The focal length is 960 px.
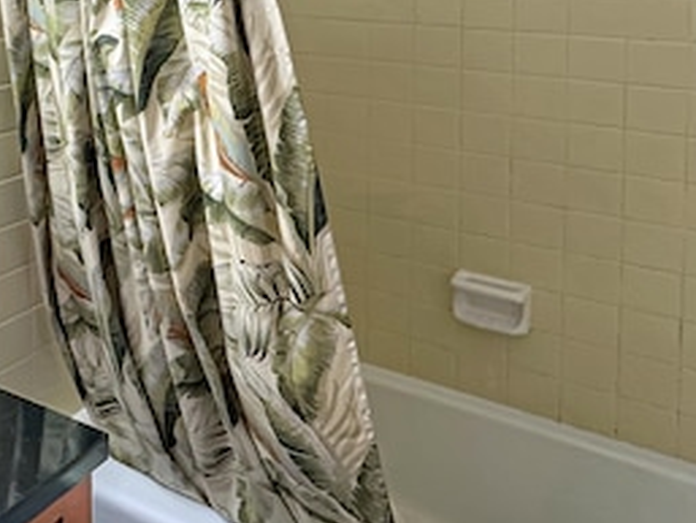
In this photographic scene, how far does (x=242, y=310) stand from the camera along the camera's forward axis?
165 centimetres

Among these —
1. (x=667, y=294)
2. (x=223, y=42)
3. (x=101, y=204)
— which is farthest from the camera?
(x=667, y=294)

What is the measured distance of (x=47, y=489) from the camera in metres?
1.26

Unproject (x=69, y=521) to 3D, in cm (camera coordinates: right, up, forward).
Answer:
(-40, -37, 135)

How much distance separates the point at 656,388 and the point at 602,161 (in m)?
0.53

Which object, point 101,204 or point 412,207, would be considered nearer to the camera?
point 101,204

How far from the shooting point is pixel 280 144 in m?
1.57

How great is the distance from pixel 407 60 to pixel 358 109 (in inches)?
7.3

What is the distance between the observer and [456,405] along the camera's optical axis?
2544 mm

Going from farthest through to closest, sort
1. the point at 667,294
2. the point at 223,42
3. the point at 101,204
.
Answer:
the point at 667,294
the point at 101,204
the point at 223,42

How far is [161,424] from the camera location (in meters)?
1.93

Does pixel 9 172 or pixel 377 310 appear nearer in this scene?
pixel 9 172

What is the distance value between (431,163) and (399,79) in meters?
0.23

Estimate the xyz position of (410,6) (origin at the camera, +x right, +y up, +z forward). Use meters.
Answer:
(0.15, 0.63, 2.39)

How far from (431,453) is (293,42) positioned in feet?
3.71

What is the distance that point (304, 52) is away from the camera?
8.38ft

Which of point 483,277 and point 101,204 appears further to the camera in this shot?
point 483,277

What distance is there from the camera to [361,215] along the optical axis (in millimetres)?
2592

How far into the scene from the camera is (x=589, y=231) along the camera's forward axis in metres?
2.33

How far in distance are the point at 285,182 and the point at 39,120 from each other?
2.12 feet

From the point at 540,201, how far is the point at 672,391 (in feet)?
1.65

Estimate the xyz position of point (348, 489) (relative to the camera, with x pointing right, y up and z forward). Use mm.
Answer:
(-9, -399, 1771)

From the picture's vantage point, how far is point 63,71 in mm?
1734
